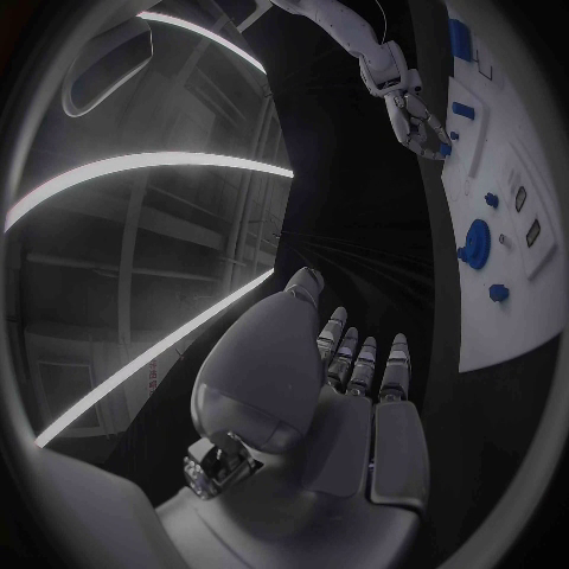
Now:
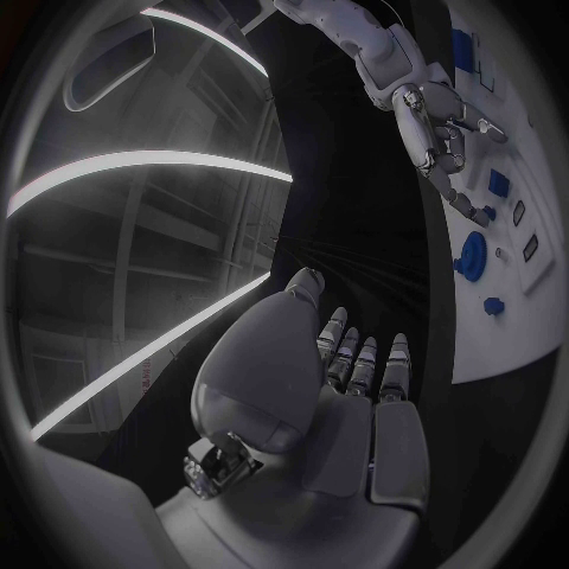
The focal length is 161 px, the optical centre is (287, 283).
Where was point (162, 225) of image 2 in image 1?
[165, 227]
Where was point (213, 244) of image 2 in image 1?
[216, 243]
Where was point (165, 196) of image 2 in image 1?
[166, 197]
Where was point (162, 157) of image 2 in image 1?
[163, 158]
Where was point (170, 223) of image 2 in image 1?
[172, 224]
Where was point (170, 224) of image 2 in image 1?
[172, 225]
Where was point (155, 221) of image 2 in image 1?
[158, 222]
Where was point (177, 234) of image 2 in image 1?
[179, 234]
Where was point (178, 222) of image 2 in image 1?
[180, 222]
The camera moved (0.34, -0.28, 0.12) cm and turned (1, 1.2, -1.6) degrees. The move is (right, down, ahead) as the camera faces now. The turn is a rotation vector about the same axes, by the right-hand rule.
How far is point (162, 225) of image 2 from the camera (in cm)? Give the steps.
Same point in image 1: (165, 227)
Lens distortion: too large to triangulate
Estimated depth ≈ 168.7 cm
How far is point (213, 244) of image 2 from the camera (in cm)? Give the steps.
Same point in image 1: (216, 243)
Lens distortion: small
With the camera's turn undone = (216, 243) rotated by (-1, -1.2, 1.6) degrees = (213, 244)
Disparity in x = 213 − 213 = 0 px, too small to triangulate
Estimated depth ≈ 238.9 cm
